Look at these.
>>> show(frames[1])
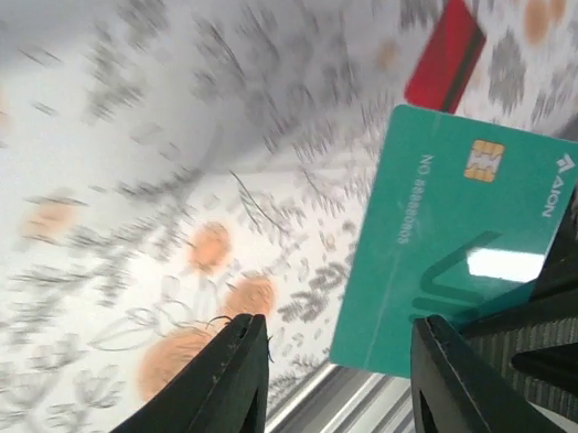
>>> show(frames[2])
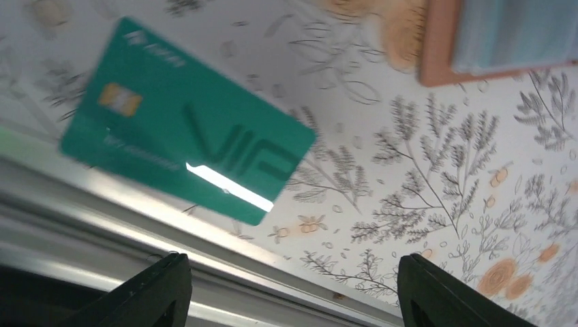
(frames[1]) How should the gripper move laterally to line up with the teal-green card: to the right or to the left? right
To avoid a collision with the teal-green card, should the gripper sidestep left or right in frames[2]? right
